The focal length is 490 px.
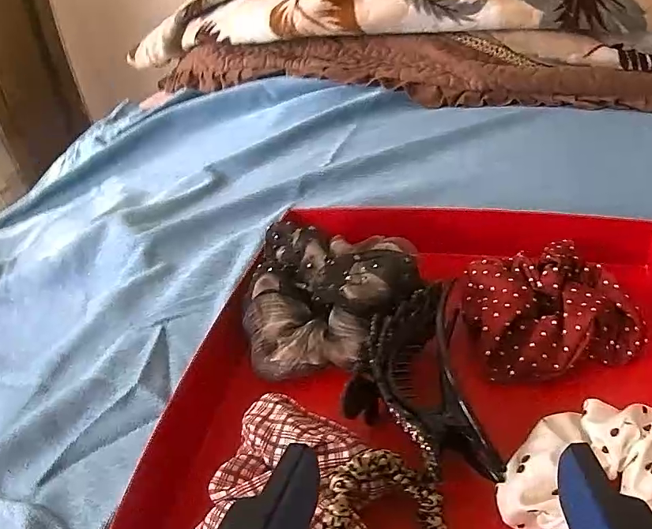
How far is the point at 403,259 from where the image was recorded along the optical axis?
24.5 centimetres

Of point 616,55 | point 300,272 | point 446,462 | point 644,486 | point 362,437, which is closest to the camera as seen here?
point 644,486

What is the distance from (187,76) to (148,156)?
213 mm

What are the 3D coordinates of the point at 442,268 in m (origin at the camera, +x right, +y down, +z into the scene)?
(0.071, 0.002, 0.292)

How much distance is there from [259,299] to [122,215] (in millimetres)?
235

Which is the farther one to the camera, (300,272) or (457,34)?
(457,34)

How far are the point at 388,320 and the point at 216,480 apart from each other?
102mm

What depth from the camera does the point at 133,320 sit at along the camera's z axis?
1.067ft

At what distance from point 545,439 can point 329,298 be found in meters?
0.118

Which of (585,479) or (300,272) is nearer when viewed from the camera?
(585,479)

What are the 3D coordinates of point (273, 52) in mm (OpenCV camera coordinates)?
(-84, -291, 627)

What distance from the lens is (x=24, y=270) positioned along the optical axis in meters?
0.427

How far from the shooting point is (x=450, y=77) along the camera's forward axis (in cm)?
51.6

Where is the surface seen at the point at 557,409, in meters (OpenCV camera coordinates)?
(0.104, 0.065, 0.195)

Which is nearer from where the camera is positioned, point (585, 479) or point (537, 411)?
point (585, 479)

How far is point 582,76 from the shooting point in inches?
17.63

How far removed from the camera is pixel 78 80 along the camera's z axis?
1093mm

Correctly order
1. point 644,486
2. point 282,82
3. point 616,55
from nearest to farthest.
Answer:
1. point 644,486
2. point 616,55
3. point 282,82

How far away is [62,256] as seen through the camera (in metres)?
0.406

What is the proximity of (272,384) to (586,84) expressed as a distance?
45.1 cm

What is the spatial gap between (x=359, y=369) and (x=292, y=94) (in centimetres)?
45.5

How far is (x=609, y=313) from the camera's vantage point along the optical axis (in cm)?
19.8

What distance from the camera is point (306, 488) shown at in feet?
0.314
